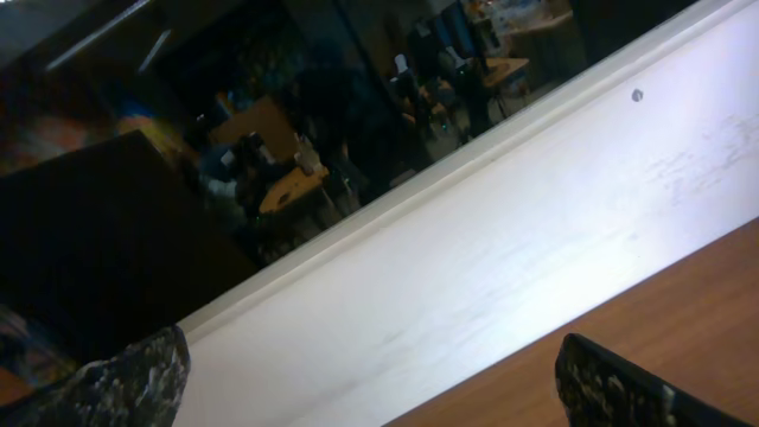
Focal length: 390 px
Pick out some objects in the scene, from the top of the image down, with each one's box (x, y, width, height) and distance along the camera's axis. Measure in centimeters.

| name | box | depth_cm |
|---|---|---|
| wooden table | [483, 58, 46, 61] | 237.8 |
| wooden table | [260, 167, 69, 47] | 252.5 |
| wooden table | [389, 219, 370, 208] | 60.1 |

